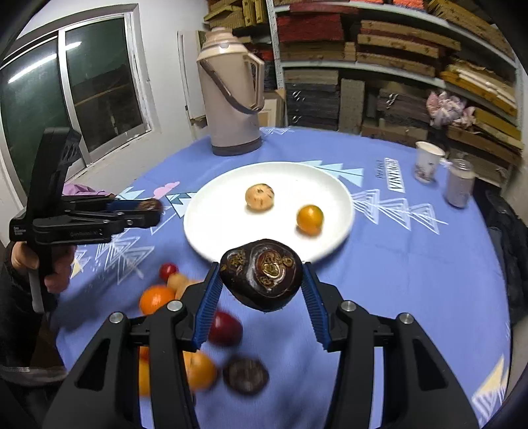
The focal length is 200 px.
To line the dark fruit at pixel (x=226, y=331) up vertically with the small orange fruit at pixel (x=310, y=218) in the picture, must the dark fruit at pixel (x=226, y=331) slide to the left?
no
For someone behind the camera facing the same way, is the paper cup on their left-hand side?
no
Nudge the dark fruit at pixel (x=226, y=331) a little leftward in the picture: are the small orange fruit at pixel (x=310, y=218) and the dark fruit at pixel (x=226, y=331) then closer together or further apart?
further apart
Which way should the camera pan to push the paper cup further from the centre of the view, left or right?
left
